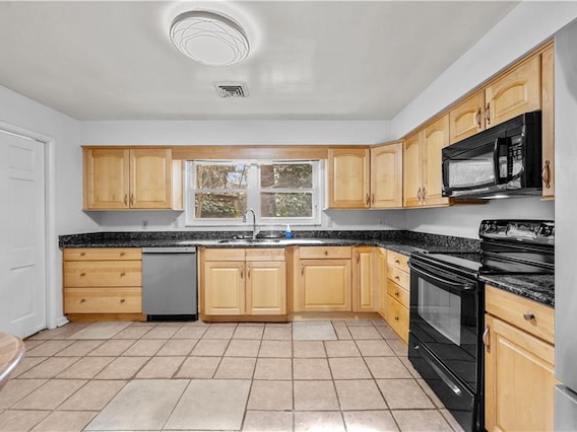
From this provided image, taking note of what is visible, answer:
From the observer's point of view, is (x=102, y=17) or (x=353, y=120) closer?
(x=102, y=17)

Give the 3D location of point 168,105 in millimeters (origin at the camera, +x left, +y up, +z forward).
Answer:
(1295, 1185, 3301)

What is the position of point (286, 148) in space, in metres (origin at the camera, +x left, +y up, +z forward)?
(0.02, 0.83, 3.80)

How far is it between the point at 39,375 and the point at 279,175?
306cm

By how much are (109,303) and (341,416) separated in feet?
9.38

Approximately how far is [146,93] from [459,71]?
273 centimetres

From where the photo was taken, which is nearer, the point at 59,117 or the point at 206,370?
the point at 206,370

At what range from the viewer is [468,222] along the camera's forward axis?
272 cm

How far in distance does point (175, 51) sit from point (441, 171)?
225cm

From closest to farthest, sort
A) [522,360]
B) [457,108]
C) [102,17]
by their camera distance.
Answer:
[522,360]
[102,17]
[457,108]

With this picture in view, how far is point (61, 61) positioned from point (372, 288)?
3.52 metres

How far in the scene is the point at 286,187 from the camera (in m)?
4.10

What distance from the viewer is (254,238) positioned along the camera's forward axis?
3.86m

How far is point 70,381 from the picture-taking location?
2227 millimetres

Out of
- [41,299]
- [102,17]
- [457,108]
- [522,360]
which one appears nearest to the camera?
[522,360]

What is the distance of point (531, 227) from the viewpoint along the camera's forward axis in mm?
1853

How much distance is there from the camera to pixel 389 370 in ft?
7.76

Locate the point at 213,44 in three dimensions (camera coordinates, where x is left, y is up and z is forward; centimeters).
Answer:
(46, 106, 190)

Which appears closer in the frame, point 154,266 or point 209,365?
point 209,365

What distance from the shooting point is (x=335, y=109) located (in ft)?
11.2

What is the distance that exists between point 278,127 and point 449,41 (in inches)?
84.4

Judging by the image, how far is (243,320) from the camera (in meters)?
3.49

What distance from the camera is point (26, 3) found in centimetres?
170
